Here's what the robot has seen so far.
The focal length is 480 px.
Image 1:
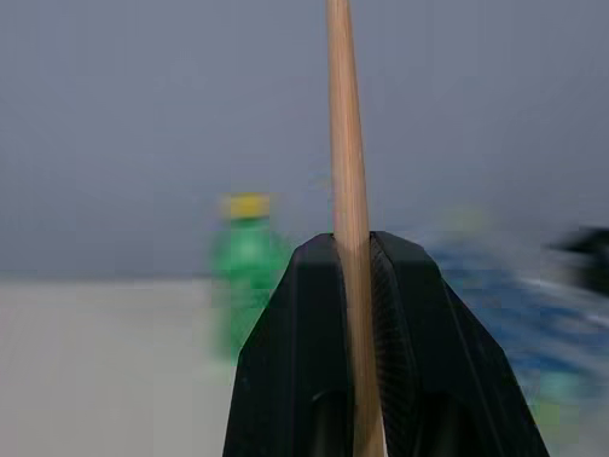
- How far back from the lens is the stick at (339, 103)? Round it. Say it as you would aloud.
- eleven centimetres
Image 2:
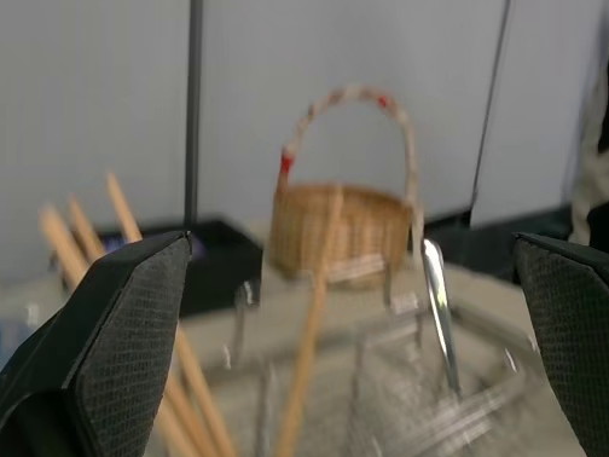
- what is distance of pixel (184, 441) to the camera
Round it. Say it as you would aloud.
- nineteen centimetres
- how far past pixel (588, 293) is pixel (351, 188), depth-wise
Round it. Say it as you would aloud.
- seventy-three centimetres
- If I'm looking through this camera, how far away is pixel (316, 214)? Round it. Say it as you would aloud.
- sixty-two centimetres
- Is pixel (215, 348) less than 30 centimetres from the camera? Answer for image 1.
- no
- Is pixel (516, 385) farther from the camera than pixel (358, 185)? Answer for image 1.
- no
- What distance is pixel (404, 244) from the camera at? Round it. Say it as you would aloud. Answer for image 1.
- nine centimetres
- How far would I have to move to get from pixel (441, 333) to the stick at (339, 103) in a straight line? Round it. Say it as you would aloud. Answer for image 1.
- six centimetres
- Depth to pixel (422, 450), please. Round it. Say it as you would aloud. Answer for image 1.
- six centimetres
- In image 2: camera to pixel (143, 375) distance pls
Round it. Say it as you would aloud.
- eight centimetres
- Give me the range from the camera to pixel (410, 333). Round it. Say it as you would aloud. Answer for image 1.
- seven centimetres
